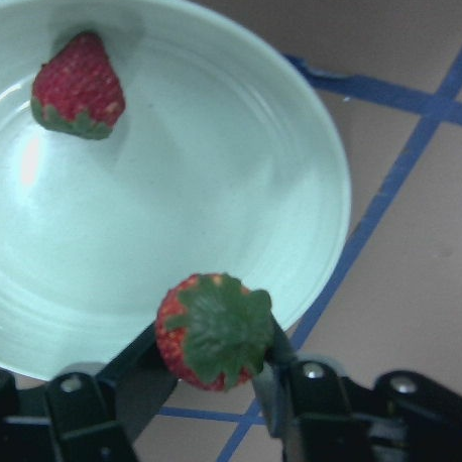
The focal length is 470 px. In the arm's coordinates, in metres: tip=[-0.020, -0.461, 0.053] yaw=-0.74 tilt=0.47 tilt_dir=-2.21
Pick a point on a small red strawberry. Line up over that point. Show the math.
Small red strawberry: at (77, 96)
Where the gripper would land: (195, 212)
Error right in the image ≈ -0.041 m
Error up in the image ≈ 0.064 m
Image right, in the arm's axes = (cos(yaw), sin(yaw)) = (cos(-0.74), sin(-0.74)) = (0.738, -0.674)
Image up, in the arm's axes = (-sin(yaw), cos(yaw)) = (0.674, 0.738)
Move = error right · image right + error up · image up = -0.041 · (0.738, -0.674) + 0.064 · (0.674, 0.738) = (0.013, 0.075) m
New position = tip + move = (-0.020, -0.461) + (0.013, 0.075) = (-0.007, -0.386) m
Distance to move = √(0.013² + 0.075²) = 0.076 m
Lined up before the move (within 0.02 m)? 0.076 ≥ 0.02, so no
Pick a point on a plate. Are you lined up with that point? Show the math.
Plate: at (38, 244)
Where the gripper would land: (195, 212)
Error right in the image ≈ -0.073 m
Error up in the image ≈ -0.014 m
Image right, in the arm's axes = (cos(yaw), sin(yaw)) = (cos(-0.74), sin(-0.74)) = (0.738, -0.674)
Image up, in the arm's axes = (-sin(yaw), cos(yaw)) = (0.674, 0.738)
Move = error right · image right + error up · image up = -0.073 · (0.738, -0.674) + (-0.014) · (0.674, 0.738) = (-0.063, 0.039) m
New position = tip + move = (-0.020, -0.461) + (-0.063, 0.039) = (-0.083, -0.422) m
Distance to move = √((-0.063)² + 0.039²) = 0.074 m
Lined up (within 0.02 m)? 0.074 ≥ 0.02, so no
